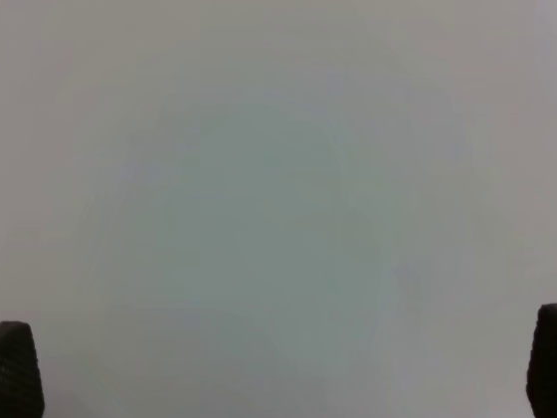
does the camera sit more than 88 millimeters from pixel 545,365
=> yep
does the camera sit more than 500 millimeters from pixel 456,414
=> nope
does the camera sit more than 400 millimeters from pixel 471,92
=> yep
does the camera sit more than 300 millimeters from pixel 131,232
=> yep
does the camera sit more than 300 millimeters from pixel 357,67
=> yep
